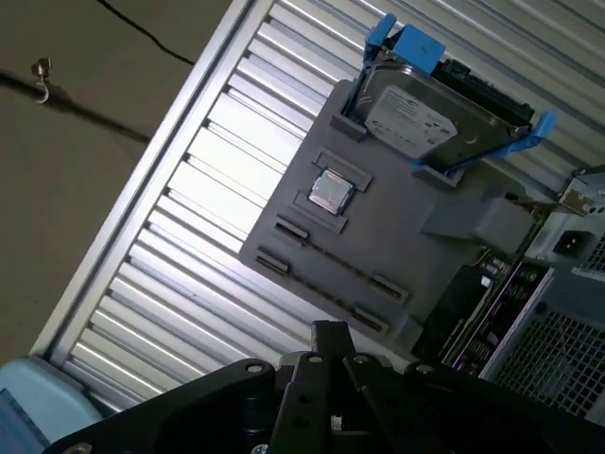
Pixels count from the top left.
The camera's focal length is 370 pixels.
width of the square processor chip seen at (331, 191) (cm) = 3.4
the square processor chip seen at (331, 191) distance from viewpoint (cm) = 35.4
